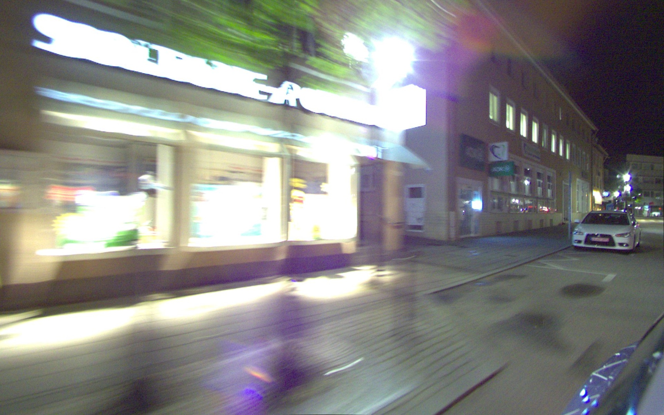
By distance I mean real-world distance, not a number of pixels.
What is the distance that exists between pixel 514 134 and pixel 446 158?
8.92m

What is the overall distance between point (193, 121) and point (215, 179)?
4.01 metres

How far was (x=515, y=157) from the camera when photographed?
836 inches

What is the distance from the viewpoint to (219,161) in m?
10.2

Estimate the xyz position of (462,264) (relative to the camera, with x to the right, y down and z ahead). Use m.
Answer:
(3.47, 1.50, 8.79)

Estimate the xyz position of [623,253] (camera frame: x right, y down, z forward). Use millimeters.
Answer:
(9793, 1589, 11377)

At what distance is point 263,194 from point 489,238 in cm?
1207

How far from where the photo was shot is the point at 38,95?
16.0 ft

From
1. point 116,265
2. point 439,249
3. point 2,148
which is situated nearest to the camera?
point 2,148

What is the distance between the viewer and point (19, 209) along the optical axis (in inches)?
185

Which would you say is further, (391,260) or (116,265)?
(391,260)

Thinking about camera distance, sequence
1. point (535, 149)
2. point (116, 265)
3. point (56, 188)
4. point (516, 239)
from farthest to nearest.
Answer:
point (535, 149), point (516, 239), point (56, 188), point (116, 265)

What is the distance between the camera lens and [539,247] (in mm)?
12541

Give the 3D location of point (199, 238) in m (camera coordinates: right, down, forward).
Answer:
(-2.21, 0.58, 5.95)

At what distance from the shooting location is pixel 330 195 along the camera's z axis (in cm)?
789

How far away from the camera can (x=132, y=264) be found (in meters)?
5.60

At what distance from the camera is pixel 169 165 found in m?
2.67

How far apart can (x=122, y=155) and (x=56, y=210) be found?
275 cm

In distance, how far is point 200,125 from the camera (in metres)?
6.22

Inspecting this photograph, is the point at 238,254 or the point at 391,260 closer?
the point at 238,254

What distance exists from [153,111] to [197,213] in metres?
1.76

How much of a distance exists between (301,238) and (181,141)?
119 inches

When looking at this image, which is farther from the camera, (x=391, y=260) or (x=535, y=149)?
(x=535, y=149)
